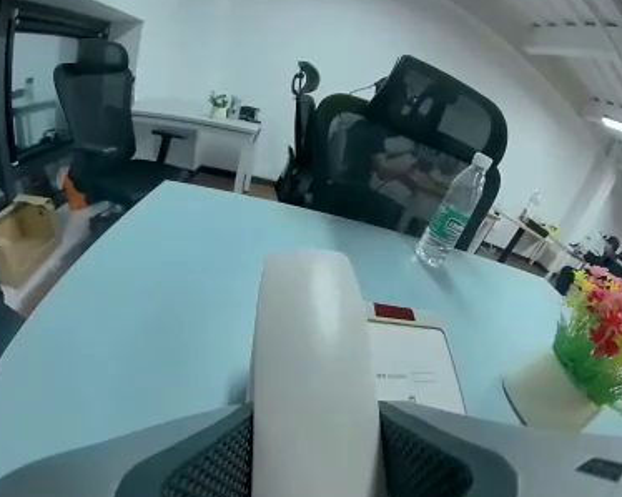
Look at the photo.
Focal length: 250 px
In this image, the depth of the white telephone handset @ (313, 423) is roughly 8.4 cm.
Judging by eye, the point at (418, 63) is 42.8 cm from the camera.
The camera's distance to the point at (280, 75) comes out to 204.9 cm.
